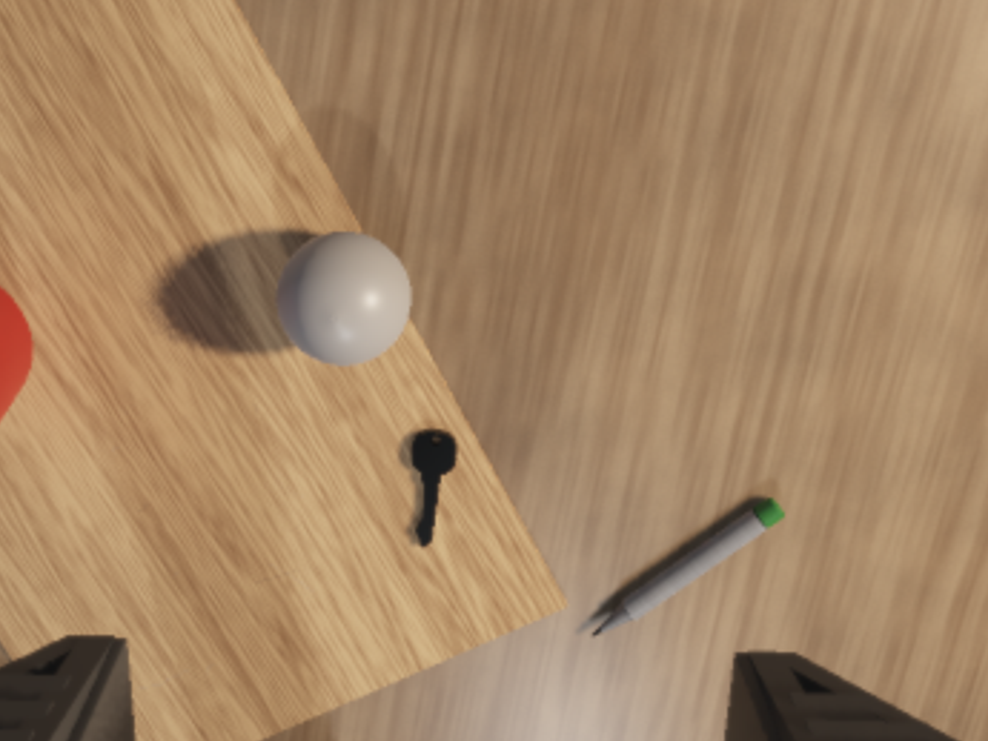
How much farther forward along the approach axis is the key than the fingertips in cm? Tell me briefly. Roughly 27.9 cm.
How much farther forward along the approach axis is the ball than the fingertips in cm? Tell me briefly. Roughly 24.2 cm.
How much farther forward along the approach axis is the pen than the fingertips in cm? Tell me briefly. Roughly 27.0 cm.
